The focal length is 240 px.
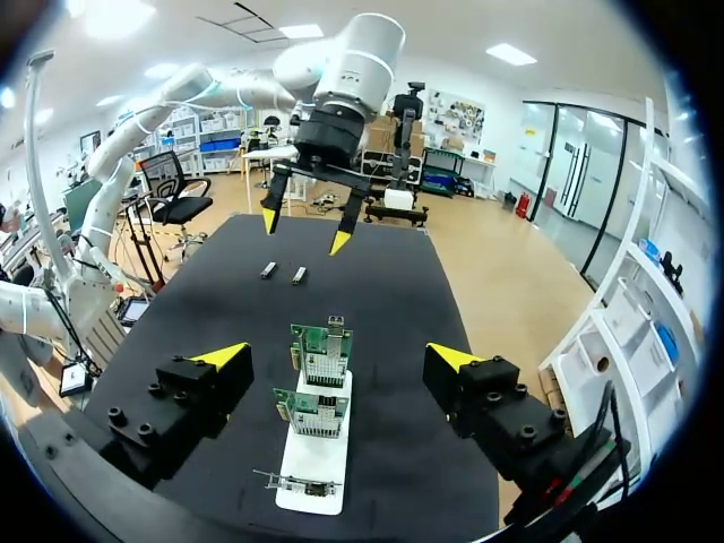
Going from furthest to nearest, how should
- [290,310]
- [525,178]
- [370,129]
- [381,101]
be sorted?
[525,178] > [370,129] > [290,310] > [381,101]

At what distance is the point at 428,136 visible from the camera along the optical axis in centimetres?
326.1

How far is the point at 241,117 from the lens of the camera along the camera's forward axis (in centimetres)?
276.7

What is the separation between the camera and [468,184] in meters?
3.435

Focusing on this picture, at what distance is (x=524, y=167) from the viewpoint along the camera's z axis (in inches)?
125.16

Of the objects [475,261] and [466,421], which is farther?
[475,261]

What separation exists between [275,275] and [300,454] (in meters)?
0.385

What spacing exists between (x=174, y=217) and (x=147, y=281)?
23.31 inches

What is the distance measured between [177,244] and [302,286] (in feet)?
6.630

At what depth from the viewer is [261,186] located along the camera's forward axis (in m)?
3.109

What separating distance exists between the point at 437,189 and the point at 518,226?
4.557 feet

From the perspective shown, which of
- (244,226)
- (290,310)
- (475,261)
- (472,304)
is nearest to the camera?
(290,310)

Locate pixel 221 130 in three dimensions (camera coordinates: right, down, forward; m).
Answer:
(-2.076, -2.197, 3.101)

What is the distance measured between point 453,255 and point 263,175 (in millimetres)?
3099

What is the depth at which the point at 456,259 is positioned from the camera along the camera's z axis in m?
1.995

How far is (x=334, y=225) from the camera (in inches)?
29.27

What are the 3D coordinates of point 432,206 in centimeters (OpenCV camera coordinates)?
(114.1, -76.0, 297.8)

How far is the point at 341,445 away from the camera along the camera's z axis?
0.789ft

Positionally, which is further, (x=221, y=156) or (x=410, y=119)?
(x=221, y=156)

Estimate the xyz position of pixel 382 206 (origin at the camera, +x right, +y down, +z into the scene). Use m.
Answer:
(0.381, -0.604, 2.465)

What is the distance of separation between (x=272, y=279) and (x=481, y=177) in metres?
4.278

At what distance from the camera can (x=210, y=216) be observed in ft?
7.834

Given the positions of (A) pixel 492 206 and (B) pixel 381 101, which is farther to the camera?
(A) pixel 492 206
